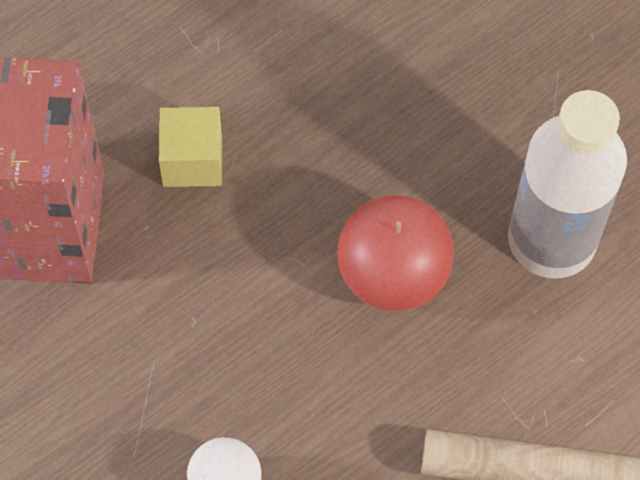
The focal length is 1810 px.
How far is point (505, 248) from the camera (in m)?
1.05
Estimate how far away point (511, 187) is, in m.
1.07
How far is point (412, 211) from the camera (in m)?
1.00
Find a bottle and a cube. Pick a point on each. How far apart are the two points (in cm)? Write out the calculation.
Bottle: pixel (568, 187), depth ≈ 94.7 cm
Cube: pixel (190, 146), depth ≈ 104.2 cm
Gap in the image plane ≈ 20.6 cm
Depth gap = 104.2 - 94.7 = 9.5 cm
Straight-line distance = √(gap in the image plane² + depth gap²) = √(20.6² + 9.5²) = 22.7 cm
